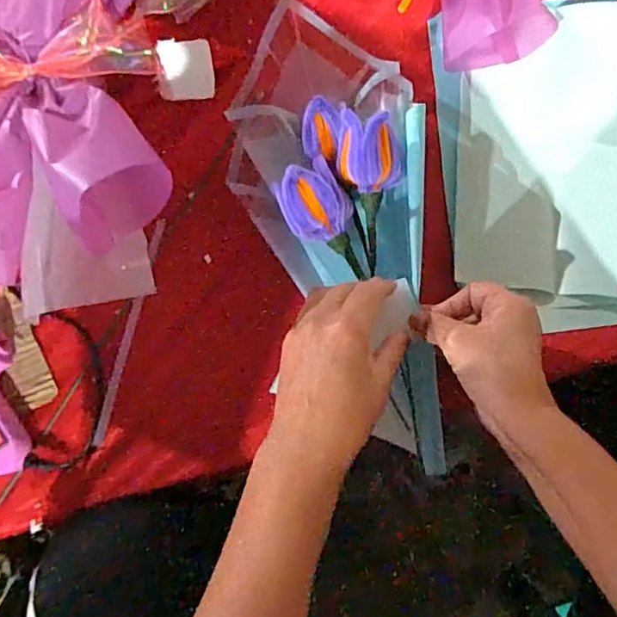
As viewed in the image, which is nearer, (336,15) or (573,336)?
(573,336)

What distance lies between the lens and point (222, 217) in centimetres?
50.8

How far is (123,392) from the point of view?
487mm

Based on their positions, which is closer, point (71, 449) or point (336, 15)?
point (71, 449)

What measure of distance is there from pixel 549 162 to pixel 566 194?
33 mm

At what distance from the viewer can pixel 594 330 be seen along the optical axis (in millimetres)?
456

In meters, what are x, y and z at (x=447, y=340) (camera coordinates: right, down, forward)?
(0.097, 0.020, 0.387)

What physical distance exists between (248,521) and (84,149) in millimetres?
258

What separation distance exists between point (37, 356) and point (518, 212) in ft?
1.389

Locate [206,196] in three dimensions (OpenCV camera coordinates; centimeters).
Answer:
(-8.9, -10.3, 50.7)

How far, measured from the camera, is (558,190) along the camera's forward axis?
47.9cm

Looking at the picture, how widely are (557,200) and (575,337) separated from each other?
0.400 feet

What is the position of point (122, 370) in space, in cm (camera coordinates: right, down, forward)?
(-14.9, 4.7, 49.0)

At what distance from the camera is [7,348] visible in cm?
49.1

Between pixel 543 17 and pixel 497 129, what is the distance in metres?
0.103

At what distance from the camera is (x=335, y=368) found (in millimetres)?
358

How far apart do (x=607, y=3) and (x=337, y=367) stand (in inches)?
16.87

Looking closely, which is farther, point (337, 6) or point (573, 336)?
point (337, 6)

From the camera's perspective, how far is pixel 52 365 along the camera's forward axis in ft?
1.629

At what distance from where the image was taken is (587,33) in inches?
18.91

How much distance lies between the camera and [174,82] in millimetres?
476
